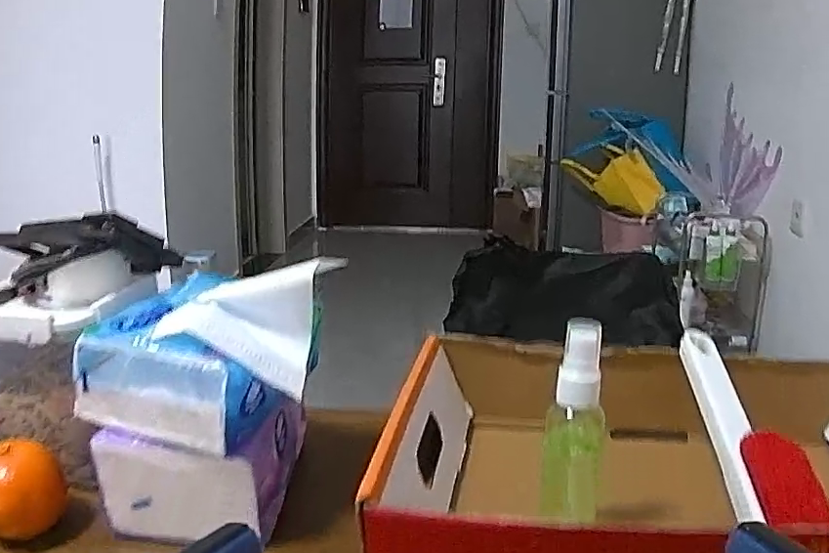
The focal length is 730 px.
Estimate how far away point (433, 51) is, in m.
4.339
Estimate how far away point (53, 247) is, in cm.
39.9
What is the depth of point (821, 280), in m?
1.615
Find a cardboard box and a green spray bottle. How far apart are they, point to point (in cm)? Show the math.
Cardboard box: pixel (458, 546), depth ≈ 31.5 cm
Green spray bottle: pixel (577, 423), depth ≈ 37.4 cm
Offset across the image ≈ 7.6 cm
Depth offset = 37.4 - 31.5 = 5.9 cm
Straight-line distance = √(offset across the image² + depth offset²) = √(7.6² + 5.9²) = 9.6 cm
